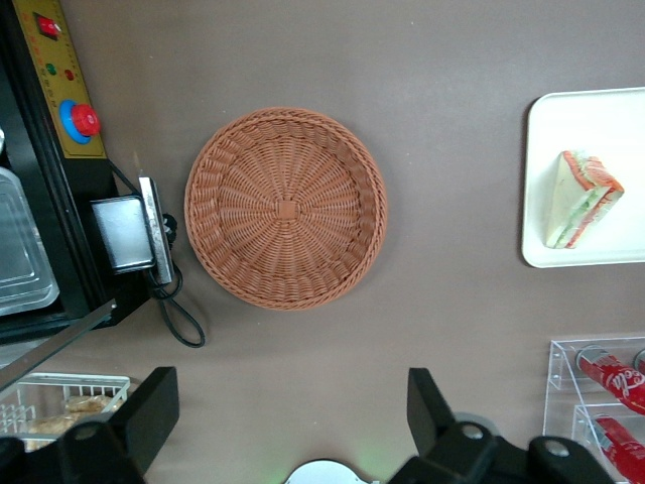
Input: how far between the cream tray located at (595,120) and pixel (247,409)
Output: Roughly 73.4 centimeters.
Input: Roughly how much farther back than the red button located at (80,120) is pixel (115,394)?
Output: Roughly 17.9 centimeters.
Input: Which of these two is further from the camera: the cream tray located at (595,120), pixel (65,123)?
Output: The cream tray located at (595,120).
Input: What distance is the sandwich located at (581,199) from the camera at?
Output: Roughly 52.4 centimeters.
